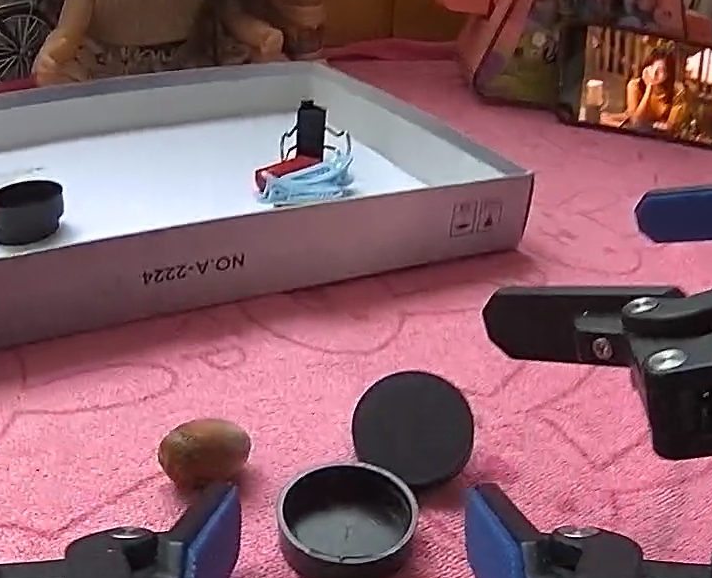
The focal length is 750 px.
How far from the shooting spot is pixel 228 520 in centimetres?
13.0

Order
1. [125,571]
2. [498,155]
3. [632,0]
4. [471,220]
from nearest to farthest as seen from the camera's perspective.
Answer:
[125,571] → [471,220] → [498,155] → [632,0]

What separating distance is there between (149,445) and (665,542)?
0.478ft

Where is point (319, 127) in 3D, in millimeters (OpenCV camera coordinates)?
(-19, -85, 389)

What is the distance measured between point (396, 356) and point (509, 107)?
13.94 inches

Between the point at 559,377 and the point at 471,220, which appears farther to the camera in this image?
the point at 471,220

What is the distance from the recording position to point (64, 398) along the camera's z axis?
21.6cm

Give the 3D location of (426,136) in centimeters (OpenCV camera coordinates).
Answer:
(3.7, -8.0, 38.5)

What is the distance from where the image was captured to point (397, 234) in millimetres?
292

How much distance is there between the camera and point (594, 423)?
0.742 feet

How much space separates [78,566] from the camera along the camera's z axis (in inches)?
3.54

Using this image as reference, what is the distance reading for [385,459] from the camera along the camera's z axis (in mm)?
192

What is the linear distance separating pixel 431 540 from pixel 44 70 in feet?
1.28

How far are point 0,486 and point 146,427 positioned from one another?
4.7 cm

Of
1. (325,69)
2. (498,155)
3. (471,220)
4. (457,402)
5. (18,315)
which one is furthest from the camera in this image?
(325,69)

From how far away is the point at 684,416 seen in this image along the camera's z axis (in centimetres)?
11.5

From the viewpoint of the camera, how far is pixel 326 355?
24.7 centimetres

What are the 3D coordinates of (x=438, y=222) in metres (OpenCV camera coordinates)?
(0.033, -0.027, 0.299)

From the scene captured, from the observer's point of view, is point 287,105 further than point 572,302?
Yes

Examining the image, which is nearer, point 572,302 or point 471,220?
point 572,302

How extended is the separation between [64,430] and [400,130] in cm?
26.1

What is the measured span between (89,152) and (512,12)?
0.32 m

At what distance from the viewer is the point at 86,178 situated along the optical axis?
36.5 centimetres
